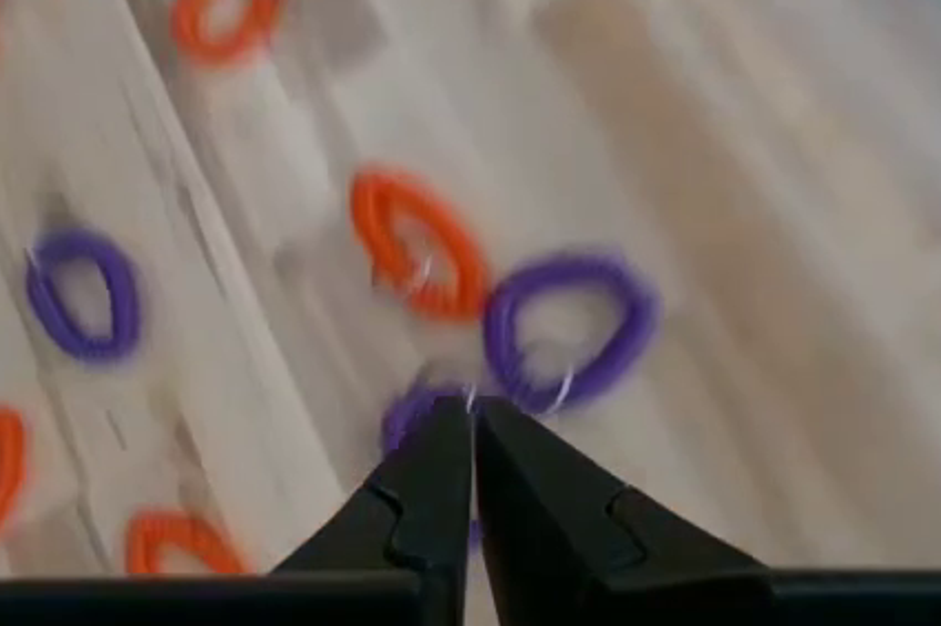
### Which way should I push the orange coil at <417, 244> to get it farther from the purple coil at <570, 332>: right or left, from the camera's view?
Left.

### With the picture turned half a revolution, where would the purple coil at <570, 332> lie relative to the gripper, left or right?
Left.

